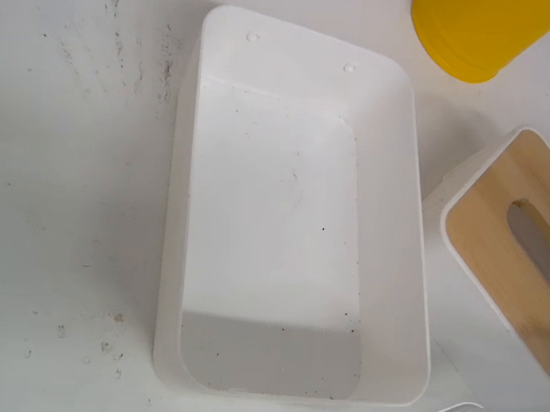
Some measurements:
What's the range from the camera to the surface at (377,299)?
It's 27.8 cm away.
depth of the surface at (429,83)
I'd estimate 38.6 cm.
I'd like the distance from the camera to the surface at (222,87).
About 30.5 cm.
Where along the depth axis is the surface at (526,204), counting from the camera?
The surface at (526,204) sits about 31.8 cm away.
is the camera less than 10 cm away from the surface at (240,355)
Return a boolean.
false
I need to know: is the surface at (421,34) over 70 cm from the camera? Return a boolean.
false
